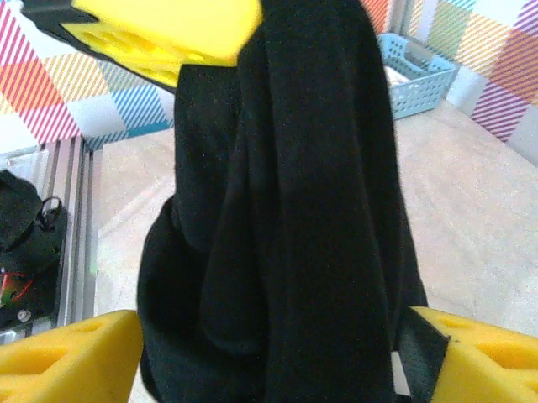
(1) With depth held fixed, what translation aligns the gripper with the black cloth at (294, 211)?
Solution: 0.5 centimeters right and 4.1 centimeters up
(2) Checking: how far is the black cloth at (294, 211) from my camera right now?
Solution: about 6.8 centimeters
